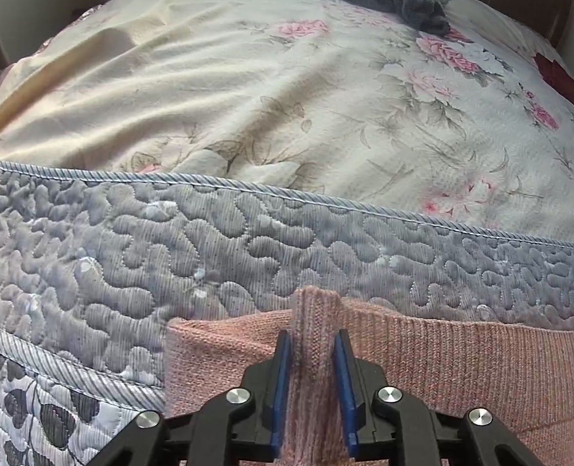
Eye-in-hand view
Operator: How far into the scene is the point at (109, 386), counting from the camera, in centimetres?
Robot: About 13.4 centimetres.
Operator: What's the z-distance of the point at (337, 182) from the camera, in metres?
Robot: I'd estimate 0.244 metres.
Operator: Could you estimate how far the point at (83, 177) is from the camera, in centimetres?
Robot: Close to 20.7 centimetres.
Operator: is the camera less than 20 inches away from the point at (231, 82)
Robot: Yes
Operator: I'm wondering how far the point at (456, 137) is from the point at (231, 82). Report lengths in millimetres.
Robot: 274 millimetres
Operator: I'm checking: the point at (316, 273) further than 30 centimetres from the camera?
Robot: No
